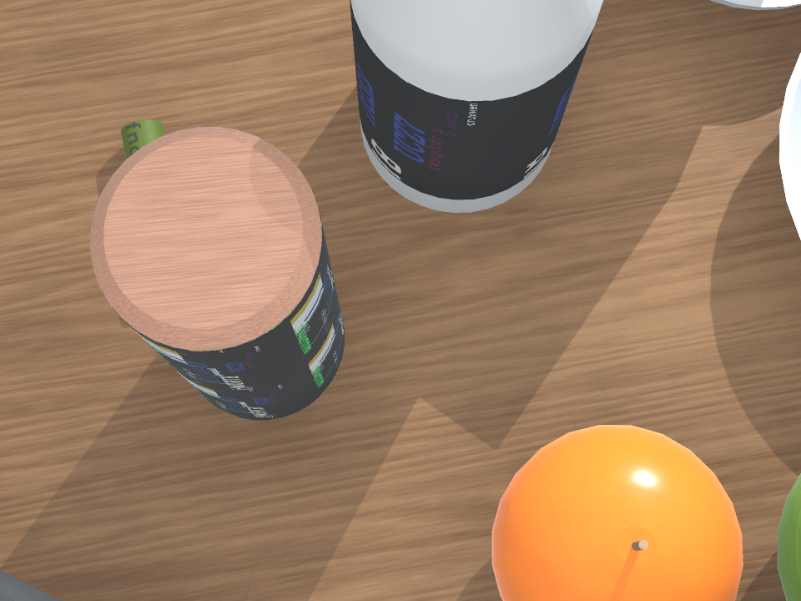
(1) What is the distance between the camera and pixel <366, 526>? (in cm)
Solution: About 40.4 cm
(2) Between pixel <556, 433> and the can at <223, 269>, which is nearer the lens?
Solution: The can at <223, 269>
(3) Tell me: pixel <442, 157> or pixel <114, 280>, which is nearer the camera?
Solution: Pixel <114, 280>
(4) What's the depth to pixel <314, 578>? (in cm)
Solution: About 40.0 cm
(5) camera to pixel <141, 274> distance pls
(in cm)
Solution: About 28.3 cm
